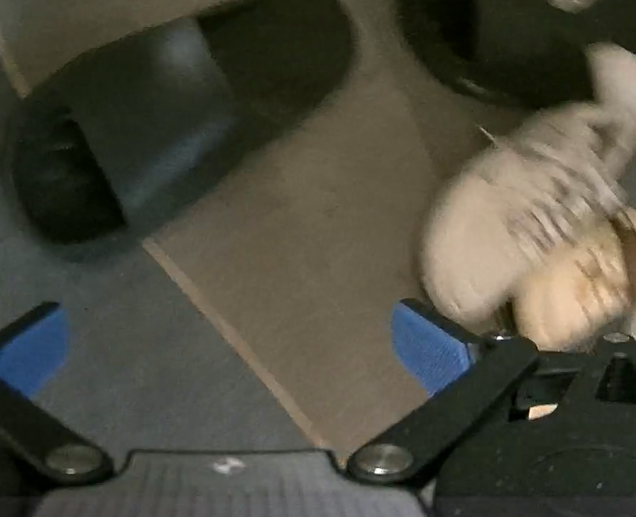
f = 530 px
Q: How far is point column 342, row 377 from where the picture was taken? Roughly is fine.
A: 41 cm.
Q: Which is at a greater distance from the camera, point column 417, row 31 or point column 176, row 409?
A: Point column 417, row 31.
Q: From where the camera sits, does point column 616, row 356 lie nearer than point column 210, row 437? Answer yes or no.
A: Yes.
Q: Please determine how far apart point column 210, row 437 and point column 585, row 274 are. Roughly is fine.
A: 37 cm.
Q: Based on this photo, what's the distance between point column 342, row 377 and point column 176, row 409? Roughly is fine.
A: 13 cm.
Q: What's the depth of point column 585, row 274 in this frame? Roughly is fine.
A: 47 cm.
